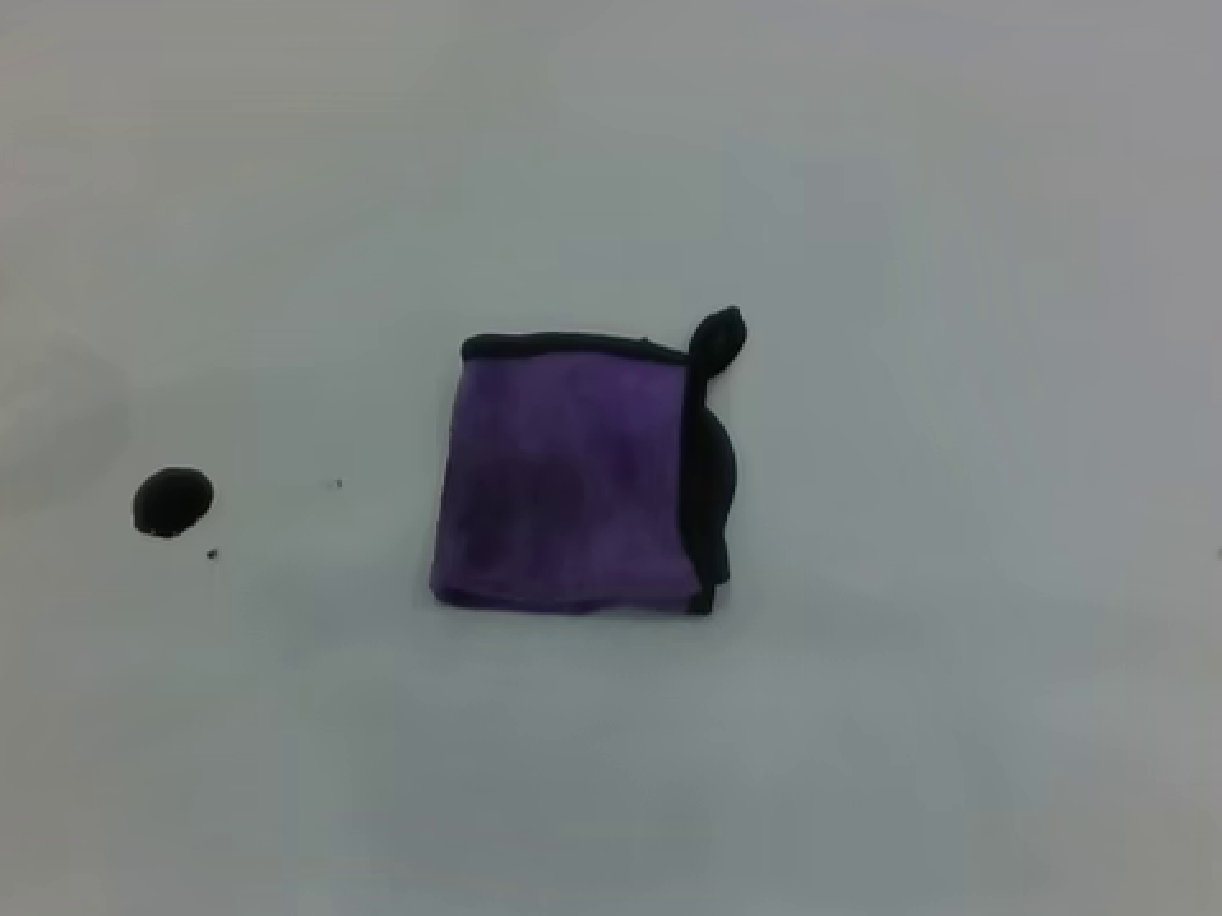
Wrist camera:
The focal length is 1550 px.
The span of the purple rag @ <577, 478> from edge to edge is 11.1 cm.
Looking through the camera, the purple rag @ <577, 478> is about 58.5 cm away.
